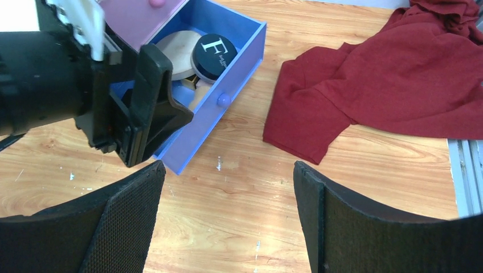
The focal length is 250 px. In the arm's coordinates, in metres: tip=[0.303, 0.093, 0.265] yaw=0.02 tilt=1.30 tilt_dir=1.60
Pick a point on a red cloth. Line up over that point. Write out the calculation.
Red cloth: pixel (395, 83)
Going straight down, the gripper lands at: (241, 216)
Error right in the image ≈ 0.283 m
Error up in the image ≈ 0.227 m
Image right, in the arm's axes = (cos(yaw), sin(yaw)) = (cos(0.02), sin(0.02)) = (1.000, 0.020)
Image up, in the arm's axes = (-sin(yaw), cos(yaw)) = (-0.020, 1.000)
Move = error right × image right + error up × image up = 0.283 × (1.000, 0.020) + 0.227 × (-0.020, 1.000) = (0.278, 0.233) m
Goal = tip + move = (0.303, 0.093) + (0.278, 0.233) = (0.581, 0.326) m
Length of the move = √(0.278² + 0.233²) = 0.363 m
Lined up before moving (within 0.02 m)? 0.363 ≥ 0.02, so no
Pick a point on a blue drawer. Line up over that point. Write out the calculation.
Blue drawer: pixel (203, 16)
Going straight down, the gripper lands at: (241, 216)
Error right in the image ≈ -0.053 m
Error up in the image ≈ 0.271 m
Image right, in the arm's axes = (cos(yaw), sin(yaw)) = (cos(0.02), sin(0.02)) = (1.000, 0.020)
Image up, in the arm's axes = (-sin(yaw), cos(yaw)) = (-0.020, 1.000)
Move = error right × image right + error up × image up = -0.053 × (1.000, 0.020) + 0.271 × (-0.020, 1.000) = (-0.058, 0.270) m
Goal = tip + move = (0.303, 0.093) + (-0.058, 0.270) = (0.245, 0.363) m
Length of the move = √((-0.058)² + 0.270²) = 0.276 m
Lined up before moving (within 0.02 m)? 0.276 ≥ 0.02, so no
